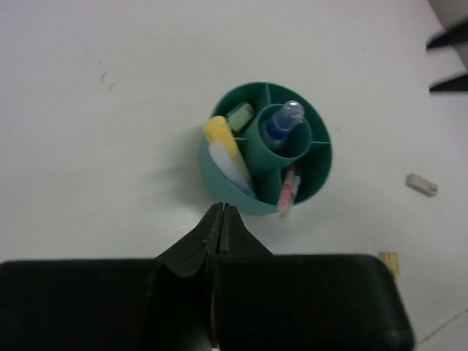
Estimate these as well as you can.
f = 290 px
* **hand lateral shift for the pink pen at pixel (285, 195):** Right 5.4 cm
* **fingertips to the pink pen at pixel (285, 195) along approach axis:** 8.0 cm
